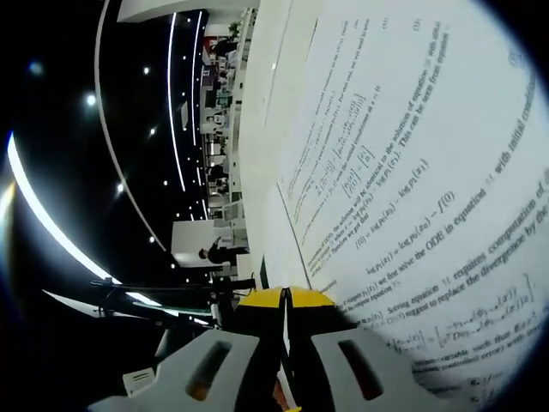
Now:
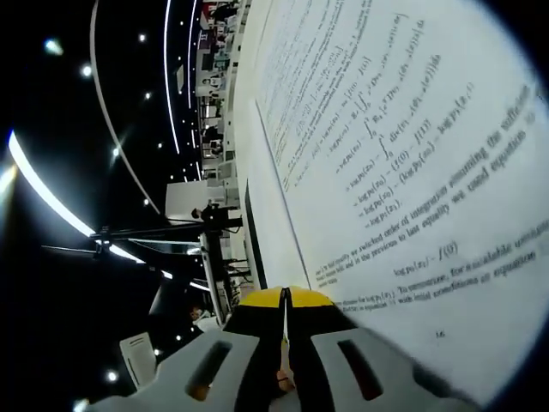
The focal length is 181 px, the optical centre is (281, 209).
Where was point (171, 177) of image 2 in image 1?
[178, 215]
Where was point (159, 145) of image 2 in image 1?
[165, 182]
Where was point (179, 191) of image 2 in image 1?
[186, 230]
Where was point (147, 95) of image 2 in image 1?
[152, 131]
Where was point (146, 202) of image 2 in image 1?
[151, 239]
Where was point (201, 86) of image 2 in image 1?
[205, 123]
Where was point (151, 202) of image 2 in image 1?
[157, 239]
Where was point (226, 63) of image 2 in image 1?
[228, 100]
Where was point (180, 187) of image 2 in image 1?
[186, 226]
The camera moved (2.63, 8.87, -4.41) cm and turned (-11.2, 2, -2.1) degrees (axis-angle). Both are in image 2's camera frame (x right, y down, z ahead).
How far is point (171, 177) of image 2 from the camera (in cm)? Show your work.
Match in image 1: (178, 215)
Lens distortion: too large to triangulate
Depth ≈ 456.0 cm
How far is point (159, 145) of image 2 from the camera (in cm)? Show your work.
Match in image 1: (165, 182)
Lens distortion: too large to triangulate
Depth ≈ 372.3 cm
